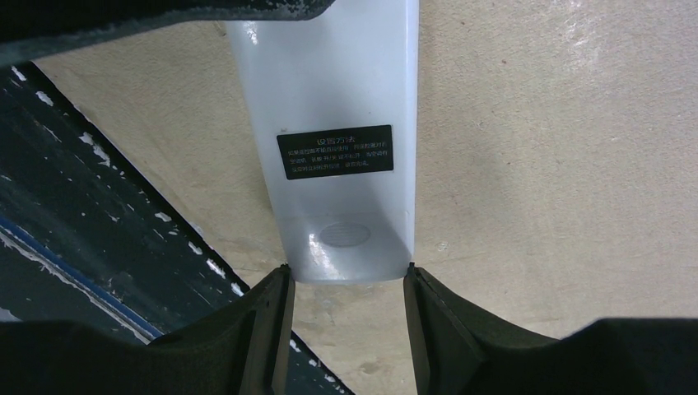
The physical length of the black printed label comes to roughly 36 millimetres.
